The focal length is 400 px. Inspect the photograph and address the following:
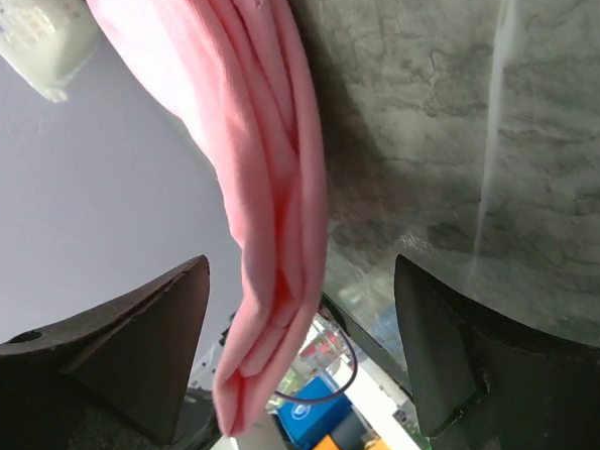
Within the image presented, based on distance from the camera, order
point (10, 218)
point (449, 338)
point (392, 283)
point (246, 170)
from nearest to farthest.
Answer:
point (449, 338)
point (246, 170)
point (392, 283)
point (10, 218)

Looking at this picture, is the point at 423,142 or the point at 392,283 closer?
the point at 423,142

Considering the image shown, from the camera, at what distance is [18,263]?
0.715 metres

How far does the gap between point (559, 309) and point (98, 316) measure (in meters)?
0.109

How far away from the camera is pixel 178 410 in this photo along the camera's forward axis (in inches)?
4.68

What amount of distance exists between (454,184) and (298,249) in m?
0.053

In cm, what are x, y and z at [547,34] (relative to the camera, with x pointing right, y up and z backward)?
(3.4, 2.6, -5.1)

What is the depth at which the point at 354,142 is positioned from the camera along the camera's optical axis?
0.419 ft

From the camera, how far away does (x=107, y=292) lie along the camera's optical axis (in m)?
0.799

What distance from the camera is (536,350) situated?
6.1 cm

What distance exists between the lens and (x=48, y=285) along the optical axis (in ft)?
2.454

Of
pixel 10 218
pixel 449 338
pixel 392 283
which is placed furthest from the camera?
pixel 10 218

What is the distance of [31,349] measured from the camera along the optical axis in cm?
6.6

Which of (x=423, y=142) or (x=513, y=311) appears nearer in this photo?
(x=423, y=142)

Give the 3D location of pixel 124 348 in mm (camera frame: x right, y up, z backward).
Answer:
(-37, -26, -85)

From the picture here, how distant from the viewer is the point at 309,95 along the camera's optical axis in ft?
0.348

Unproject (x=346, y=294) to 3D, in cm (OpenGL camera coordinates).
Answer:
(4.5, -6.7, -38.5)

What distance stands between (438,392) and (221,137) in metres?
0.086

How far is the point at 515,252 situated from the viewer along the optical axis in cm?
9.4

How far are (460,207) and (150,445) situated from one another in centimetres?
9.8

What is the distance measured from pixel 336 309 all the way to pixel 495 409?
1.600 ft

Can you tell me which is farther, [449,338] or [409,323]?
[409,323]

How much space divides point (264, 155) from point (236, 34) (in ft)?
0.103
